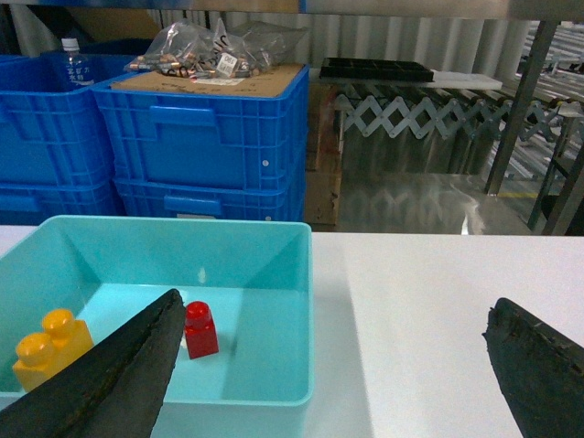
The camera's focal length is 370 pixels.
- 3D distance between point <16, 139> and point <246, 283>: 45.2 centimeters.
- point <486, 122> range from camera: 142.9 centimeters.
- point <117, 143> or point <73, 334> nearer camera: Point <73, 334>.
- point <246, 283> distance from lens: 48.0 centimeters.
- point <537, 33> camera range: 109.4 centimeters.
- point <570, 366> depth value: 7.4 centimeters.
